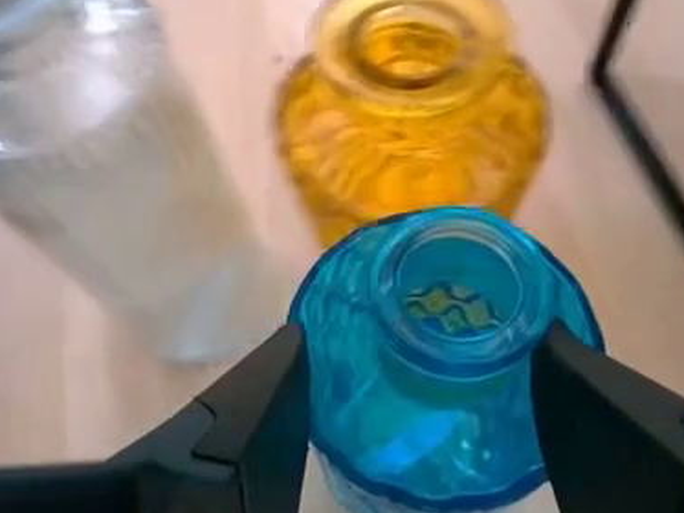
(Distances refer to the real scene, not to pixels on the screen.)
spatial distance pixel (470, 200) to pixel (246, 121)	151 millimeters
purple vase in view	NO
upright teal vase position in the image	(430, 354)
pixel (272, 180) depth	238 millimeters
